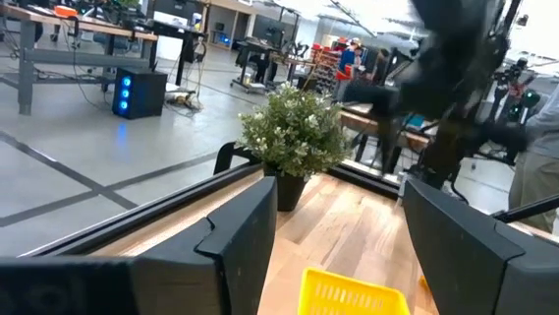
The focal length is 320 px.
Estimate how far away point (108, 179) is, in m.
2.025
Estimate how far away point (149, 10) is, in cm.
335.1
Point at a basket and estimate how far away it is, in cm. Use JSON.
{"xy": [335, 294], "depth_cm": 34.3}
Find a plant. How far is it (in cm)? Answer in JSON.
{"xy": [293, 138], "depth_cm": 49.8}
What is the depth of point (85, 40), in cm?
334.3
